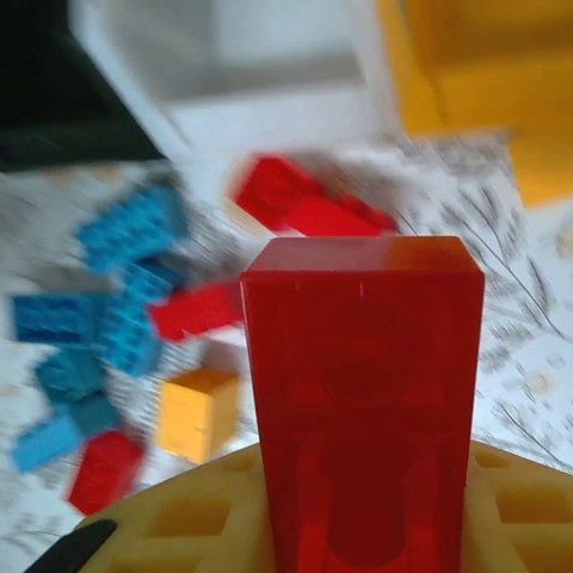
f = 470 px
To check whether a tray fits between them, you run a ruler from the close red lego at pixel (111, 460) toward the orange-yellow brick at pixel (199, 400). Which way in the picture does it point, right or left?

right

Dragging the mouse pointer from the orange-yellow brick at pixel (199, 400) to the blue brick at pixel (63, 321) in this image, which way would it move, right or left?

left

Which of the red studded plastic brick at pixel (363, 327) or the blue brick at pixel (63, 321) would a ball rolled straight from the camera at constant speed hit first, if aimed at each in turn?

the red studded plastic brick

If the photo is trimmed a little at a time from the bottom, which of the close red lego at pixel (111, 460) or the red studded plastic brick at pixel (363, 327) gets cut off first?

the close red lego

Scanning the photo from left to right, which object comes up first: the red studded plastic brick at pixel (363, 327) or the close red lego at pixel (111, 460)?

the close red lego

